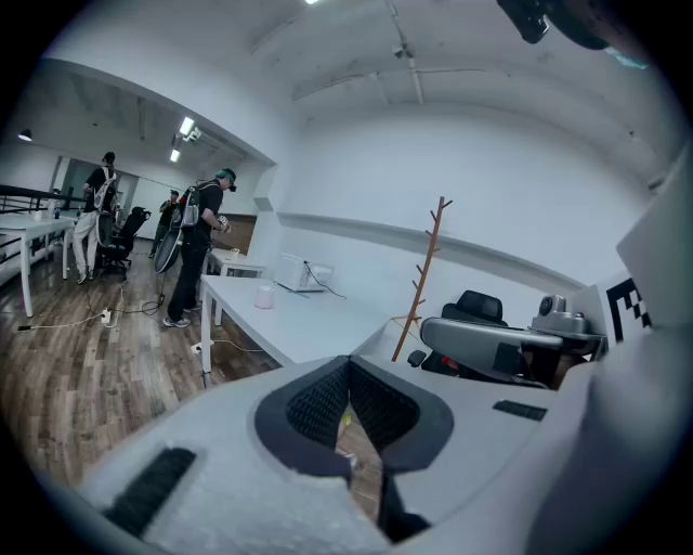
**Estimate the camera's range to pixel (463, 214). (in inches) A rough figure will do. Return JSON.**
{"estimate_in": 43}

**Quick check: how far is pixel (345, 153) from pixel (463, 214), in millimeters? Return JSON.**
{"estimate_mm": 1415}

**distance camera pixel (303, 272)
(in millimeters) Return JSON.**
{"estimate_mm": 1170}

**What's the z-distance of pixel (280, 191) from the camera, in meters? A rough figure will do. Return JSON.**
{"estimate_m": 2.00}

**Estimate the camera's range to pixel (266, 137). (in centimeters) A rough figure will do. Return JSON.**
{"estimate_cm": 158}

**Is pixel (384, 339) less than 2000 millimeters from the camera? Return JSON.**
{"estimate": true}

